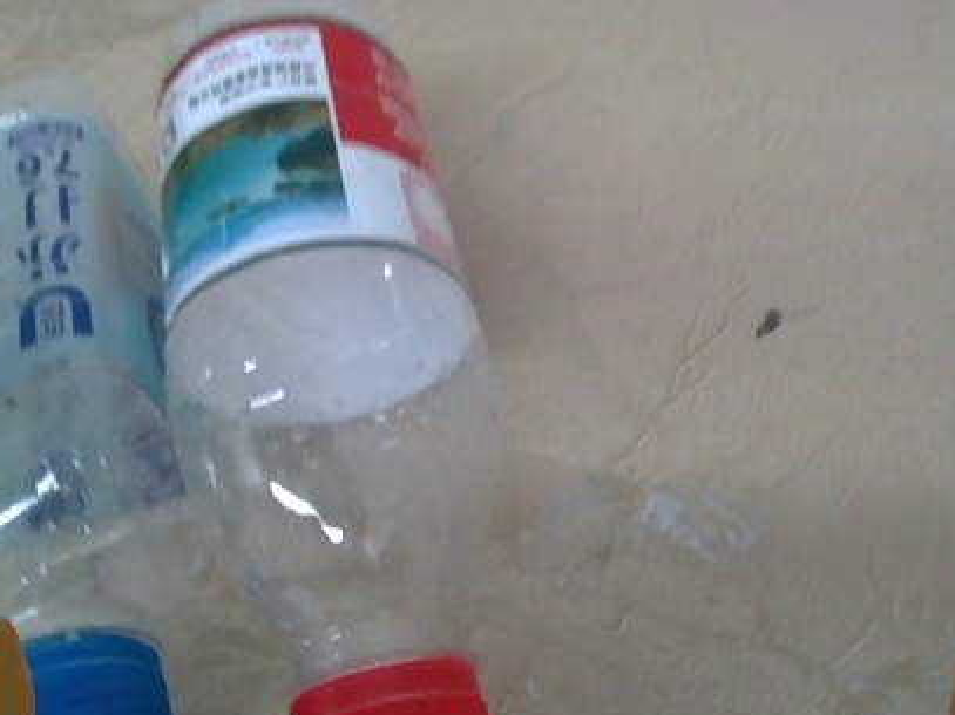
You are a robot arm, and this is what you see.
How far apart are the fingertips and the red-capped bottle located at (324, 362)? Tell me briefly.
Around 8.0 cm, I'd say.
